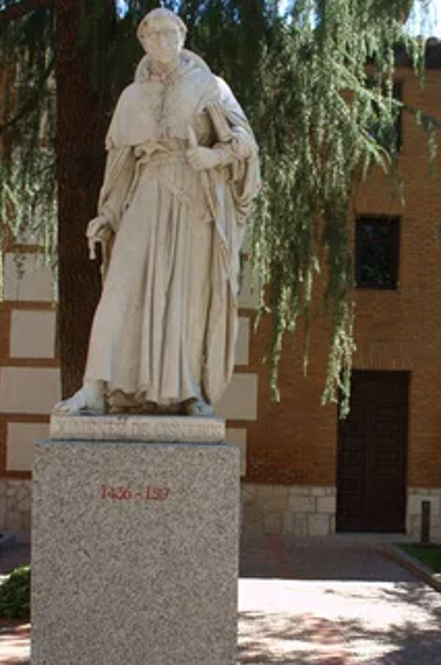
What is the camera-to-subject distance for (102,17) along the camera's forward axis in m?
7.75

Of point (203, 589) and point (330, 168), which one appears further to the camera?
point (330, 168)

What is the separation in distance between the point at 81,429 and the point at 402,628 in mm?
5717

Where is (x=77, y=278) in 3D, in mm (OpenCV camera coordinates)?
(-1202, -453, 8728)

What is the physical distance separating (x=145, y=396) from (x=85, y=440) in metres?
0.36

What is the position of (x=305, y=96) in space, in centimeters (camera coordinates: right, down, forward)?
(74, -204, 892)

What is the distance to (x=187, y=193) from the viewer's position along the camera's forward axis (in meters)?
4.42

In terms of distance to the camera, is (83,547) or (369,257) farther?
(369,257)

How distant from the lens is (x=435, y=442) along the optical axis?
16801mm

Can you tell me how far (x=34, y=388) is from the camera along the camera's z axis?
16.8 m

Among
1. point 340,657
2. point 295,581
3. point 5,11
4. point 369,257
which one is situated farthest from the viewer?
point 369,257

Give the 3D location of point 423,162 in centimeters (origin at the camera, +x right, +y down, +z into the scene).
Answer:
(337, -282, 1704)

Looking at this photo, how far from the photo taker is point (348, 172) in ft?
31.6

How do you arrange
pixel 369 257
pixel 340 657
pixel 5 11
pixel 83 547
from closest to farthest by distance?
pixel 83 547
pixel 340 657
pixel 5 11
pixel 369 257

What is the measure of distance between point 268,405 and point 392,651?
881 centimetres

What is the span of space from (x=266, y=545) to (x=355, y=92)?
821 centimetres

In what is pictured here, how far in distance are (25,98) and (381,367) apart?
859cm

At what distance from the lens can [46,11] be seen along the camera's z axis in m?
9.77

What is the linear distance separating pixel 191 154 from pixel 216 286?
22.3 inches

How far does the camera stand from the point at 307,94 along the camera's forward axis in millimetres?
8919

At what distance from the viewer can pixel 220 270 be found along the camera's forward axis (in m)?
4.41

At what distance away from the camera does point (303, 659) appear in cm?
756

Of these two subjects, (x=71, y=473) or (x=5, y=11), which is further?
(x=5, y=11)
